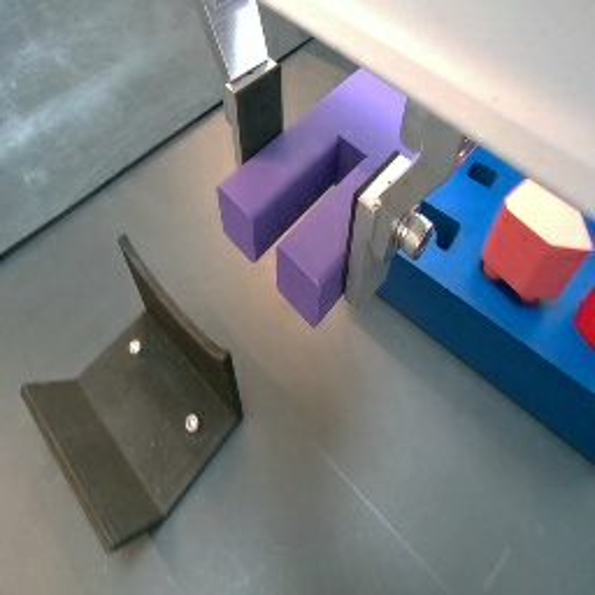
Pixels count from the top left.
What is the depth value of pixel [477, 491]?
25.8 cm
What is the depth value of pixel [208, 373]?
27.2 cm
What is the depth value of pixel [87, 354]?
31.3 cm
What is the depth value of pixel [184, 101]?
45.8 cm
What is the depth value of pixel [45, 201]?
37.7 cm
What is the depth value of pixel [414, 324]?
32.4 cm
